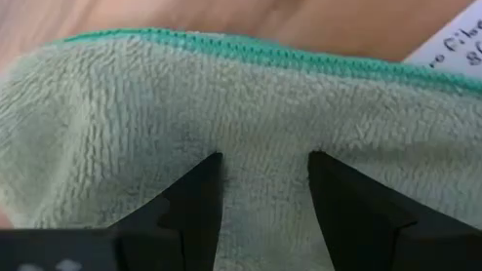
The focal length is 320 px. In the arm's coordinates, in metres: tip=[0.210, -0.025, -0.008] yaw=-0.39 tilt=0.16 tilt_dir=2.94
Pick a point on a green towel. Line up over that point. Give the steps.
Green towel: pixel (263, 167)
Spot straight below the gripper: (264, 165)
Offset right in the image ≈ -0.001 m
Offset up in the image ≈ 0.000 m
Image right, in the arm's axes = (cos(yaw), sin(yaw)) = (cos(-0.39), sin(-0.39)) = (0.925, -0.380)
Image up, in the arm's axes = (-sin(yaw), cos(yaw)) = (0.380, 0.925)
Move = offset right * image right + offset up * image up = -0.001 * (0.925, -0.380) + 0.000 * (0.380, 0.925) = (-0.001, 0.000) m
New position = tip + move = (0.210, -0.025) + (-0.001, 0.000) = (0.209, -0.025) m
Length of the move = sqrt((-0.001)^2 + 0.000^2) = 0.001 m
Lined up already (within 0.02 m)? 0.001 < 0.02, so yes
